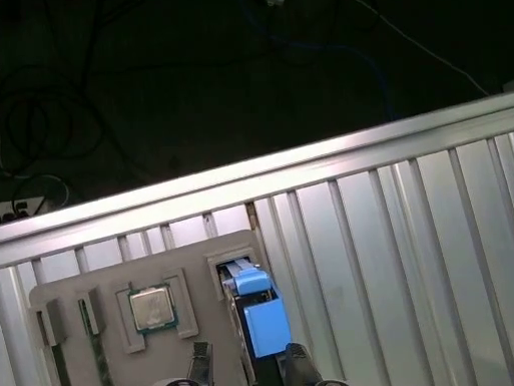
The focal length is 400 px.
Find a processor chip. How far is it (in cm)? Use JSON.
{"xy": [153, 312], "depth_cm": 33.8}
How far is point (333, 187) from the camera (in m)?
0.371
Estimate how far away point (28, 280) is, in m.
0.353
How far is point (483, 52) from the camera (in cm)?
126.4
